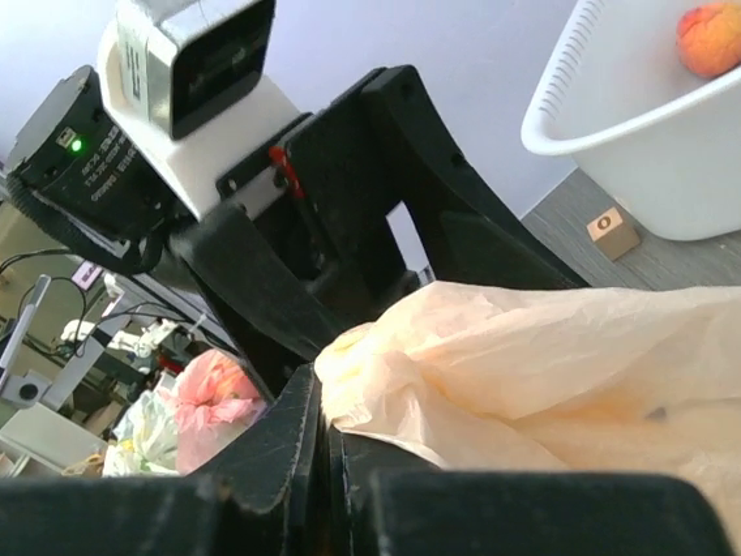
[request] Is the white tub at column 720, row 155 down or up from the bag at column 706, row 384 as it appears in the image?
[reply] up
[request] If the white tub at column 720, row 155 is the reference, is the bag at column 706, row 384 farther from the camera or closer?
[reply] closer
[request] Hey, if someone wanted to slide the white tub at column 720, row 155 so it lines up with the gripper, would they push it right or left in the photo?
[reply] left
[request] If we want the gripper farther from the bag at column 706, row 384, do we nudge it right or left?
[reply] left
